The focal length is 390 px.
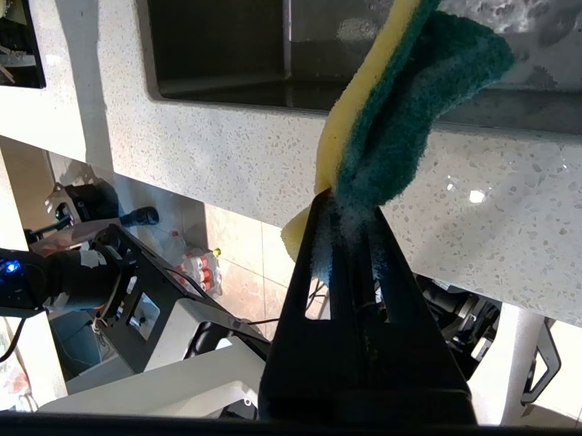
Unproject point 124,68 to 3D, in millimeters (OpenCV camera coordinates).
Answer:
(-184, -166, 439)

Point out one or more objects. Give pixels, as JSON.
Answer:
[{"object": "sponge", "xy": [396, 109]}]

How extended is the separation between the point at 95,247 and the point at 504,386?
92.6cm

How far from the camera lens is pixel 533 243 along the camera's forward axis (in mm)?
211

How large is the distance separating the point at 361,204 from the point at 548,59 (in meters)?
0.333

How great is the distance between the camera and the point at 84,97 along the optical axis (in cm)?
52.1

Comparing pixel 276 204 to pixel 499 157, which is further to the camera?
pixel 276 204

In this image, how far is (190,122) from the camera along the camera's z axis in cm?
38.8

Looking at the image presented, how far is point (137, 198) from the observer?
2.327m

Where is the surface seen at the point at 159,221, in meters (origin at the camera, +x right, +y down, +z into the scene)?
(-0.734, 0.021, 2.225)

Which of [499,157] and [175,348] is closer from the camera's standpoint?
[499,157]

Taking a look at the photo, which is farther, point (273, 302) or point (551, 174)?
point (273, 302)

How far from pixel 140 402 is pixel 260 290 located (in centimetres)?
148.2

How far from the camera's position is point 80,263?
55.7 cm

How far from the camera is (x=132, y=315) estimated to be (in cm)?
58.1

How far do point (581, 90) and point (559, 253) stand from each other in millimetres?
213

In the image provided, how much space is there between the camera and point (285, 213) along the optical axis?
0.333 metres

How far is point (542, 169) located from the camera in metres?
0.199
